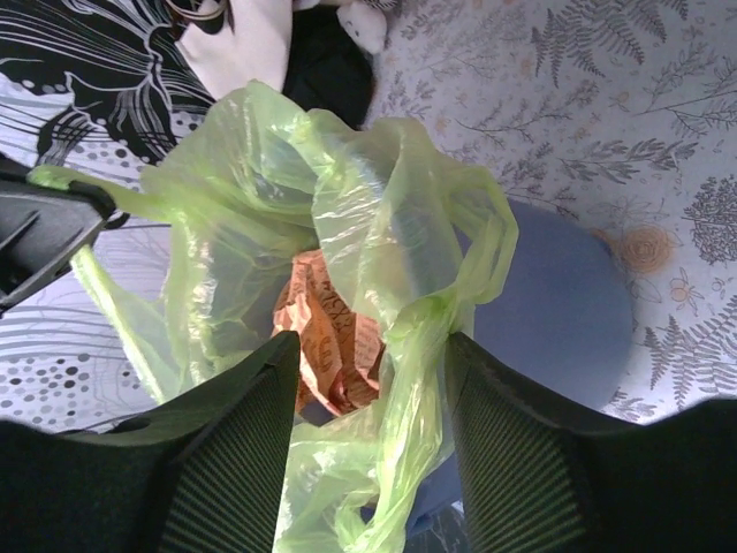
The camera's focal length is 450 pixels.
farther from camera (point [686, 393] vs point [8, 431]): point [686, 393]
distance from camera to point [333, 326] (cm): 24.7
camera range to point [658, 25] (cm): 34.7
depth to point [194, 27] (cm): 69.9
